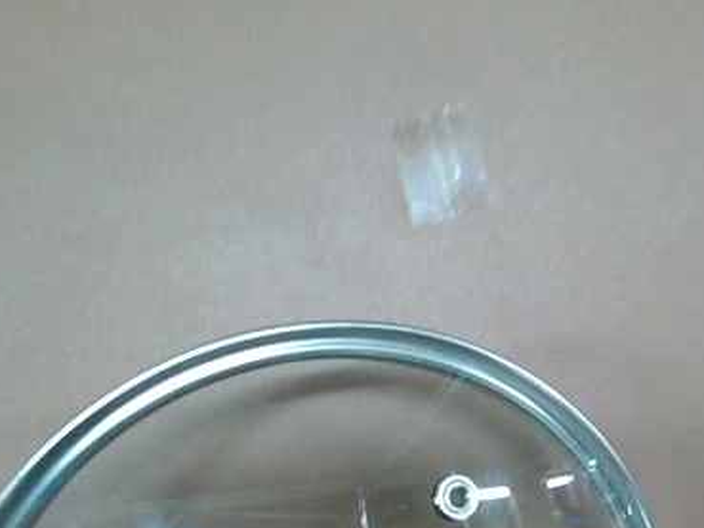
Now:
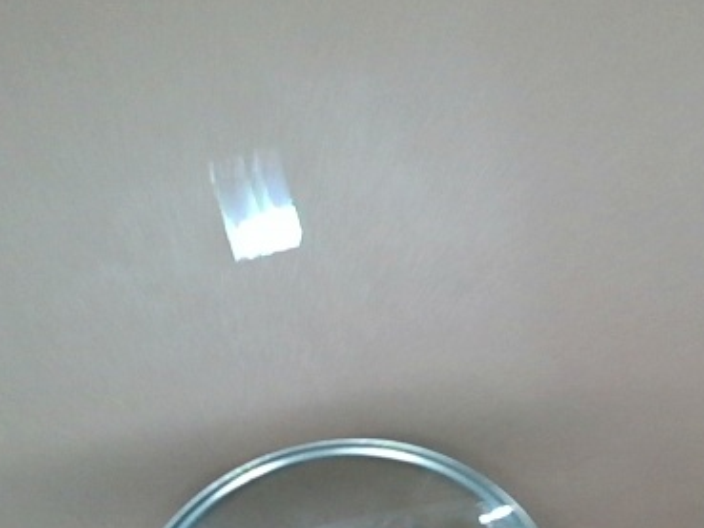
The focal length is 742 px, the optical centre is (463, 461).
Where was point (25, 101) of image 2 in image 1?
[188, 30]
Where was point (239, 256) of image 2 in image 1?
[418, 223]
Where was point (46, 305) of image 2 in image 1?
[189, 271]
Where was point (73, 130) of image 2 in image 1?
[239, 65]
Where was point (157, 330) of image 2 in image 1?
[315, 307]
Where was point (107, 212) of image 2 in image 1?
[269, 163]
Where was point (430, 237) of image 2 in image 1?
[642, 211]
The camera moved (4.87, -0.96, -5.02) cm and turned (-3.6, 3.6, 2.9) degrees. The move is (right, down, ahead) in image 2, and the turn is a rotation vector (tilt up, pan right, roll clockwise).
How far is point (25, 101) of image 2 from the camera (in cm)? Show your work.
In image 1: (188, 30)
Lens distortion: small
Without the rotation = (188, 30) rotated by (3.6, -3.6, -2.9) degrees = (97, -31)
Disparity in y = -31 - 101 = -132 px
Pixels from centre = -31 - 461 = -492 px
Depth = (focal length · move down - pixels from centre · move ahead) / disparity = (742 · (-0.96) - (-492) · (-5.02)) / (-132) = (-712.32 - 2469.84) / (-132) = -3182.16 / (-132) = 24.1 cm
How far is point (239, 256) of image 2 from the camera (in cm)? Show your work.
In image 1: (418, 223)
Lens distortion: small
Without the rotation = (418, 223) rotated by (3.6, -3.6, -2.9) degrees = (356, 173)
Disparity in x = 356 - 239 = 117 px
Pixels from centre = 356 - 463 = -107 px
Depth = (focal length · move right - pixels from centre · move ahead) / disparity = (742 · 4.87 - (-107) · (-5.02)) / 117 = (3613.54 - 537.14) / 117 = 3076.4 / 117 = 26.3 cm
